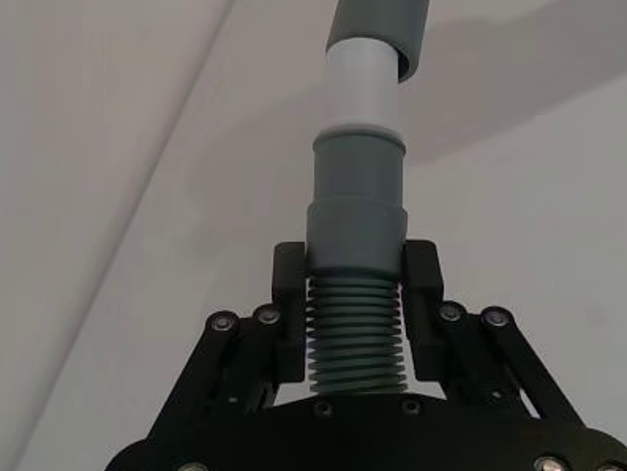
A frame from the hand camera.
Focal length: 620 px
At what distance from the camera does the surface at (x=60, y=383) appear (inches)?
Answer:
13.9 inches or so.
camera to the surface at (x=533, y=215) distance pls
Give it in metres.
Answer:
0.298 metres from the camera.
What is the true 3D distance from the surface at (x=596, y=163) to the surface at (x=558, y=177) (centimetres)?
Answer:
I'd say 2.0 centimetres.
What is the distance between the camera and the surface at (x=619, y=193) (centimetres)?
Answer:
About 28.8 centimetres from the camera.
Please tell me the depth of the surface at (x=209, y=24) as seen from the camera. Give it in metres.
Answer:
Roughly 0.503 metres from the viewpoint.
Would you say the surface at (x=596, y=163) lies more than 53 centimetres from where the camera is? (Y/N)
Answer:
N
